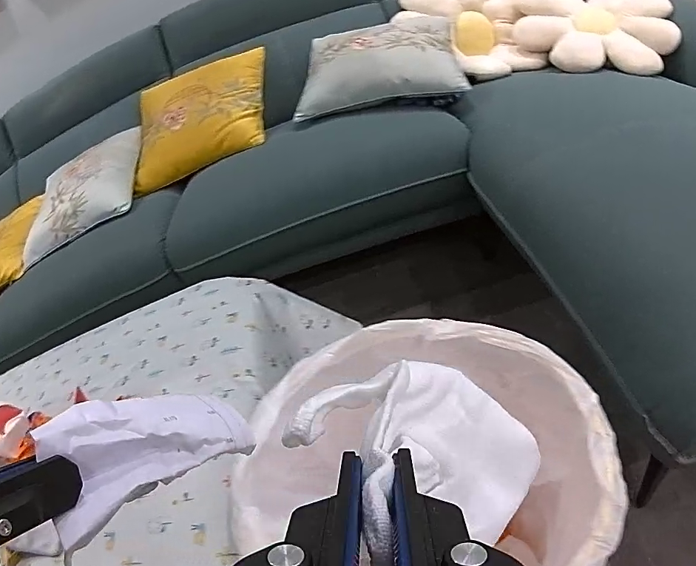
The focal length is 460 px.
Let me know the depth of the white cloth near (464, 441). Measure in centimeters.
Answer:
14.8 centimeters
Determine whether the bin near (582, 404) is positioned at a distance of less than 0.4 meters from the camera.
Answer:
yep
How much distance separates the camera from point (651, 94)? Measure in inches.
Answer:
31.6 inches
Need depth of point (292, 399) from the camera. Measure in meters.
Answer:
0.329 meters
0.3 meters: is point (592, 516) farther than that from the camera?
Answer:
nope
